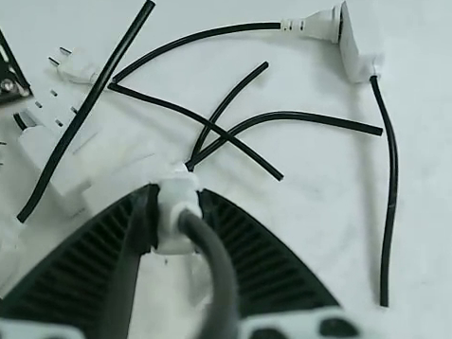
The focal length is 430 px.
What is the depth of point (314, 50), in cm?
29.2
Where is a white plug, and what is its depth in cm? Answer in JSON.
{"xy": [172, 228], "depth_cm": 12.4}
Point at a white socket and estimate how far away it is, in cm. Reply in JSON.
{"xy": [354, 44], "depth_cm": 25.6}
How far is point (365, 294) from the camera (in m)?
0.210
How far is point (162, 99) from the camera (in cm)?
28.7
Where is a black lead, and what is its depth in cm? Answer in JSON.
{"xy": [255, 26], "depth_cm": 30.4}
